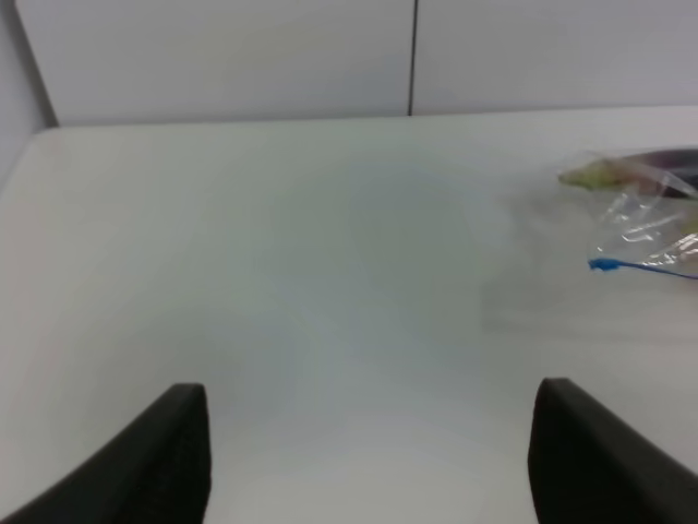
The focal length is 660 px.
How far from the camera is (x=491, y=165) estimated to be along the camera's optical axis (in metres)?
0.675

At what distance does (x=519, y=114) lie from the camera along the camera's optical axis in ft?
2.480

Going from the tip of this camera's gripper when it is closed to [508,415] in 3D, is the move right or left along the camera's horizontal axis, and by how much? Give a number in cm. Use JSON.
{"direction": "right", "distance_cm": 10.1}

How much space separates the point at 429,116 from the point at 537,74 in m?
0.127

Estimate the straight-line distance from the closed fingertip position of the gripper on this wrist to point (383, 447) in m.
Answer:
0.325

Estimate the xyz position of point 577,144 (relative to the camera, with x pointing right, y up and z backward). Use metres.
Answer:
(0.235, 0.128, -0.704)

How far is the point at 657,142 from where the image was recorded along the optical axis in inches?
27.73

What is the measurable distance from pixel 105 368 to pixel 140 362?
2.4 cm

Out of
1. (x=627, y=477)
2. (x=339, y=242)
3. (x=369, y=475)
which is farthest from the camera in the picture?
(x=339, y=242)

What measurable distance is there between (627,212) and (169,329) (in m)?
0.403

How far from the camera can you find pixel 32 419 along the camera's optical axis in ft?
1.468

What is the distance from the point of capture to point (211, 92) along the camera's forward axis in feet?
2.427

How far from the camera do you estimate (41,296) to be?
53.8 centimetres

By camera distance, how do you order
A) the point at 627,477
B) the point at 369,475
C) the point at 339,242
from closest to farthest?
the point at 627,477
the point at 369,475
the point at 339,242

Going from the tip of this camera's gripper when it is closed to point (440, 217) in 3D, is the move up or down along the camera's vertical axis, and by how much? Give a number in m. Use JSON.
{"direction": "up", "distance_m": 0.075}

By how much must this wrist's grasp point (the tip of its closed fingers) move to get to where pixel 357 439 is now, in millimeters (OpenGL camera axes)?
(-2, -85, -317)

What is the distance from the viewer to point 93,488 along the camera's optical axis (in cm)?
8.6

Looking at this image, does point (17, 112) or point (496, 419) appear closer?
point (496, 419)

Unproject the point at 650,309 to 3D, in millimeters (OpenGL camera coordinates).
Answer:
(231, -34, -522)

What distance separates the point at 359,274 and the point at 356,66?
0.284 meters

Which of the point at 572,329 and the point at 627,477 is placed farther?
the point at 572,329

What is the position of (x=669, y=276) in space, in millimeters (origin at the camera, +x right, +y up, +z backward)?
(257, -9, -546)

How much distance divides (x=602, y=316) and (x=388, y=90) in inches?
14.45

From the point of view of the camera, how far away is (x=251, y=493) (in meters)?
0.407

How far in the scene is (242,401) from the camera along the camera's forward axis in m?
0.465

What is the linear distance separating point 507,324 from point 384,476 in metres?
0.163

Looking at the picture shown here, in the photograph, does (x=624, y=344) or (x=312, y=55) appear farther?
(x=312, y=55)
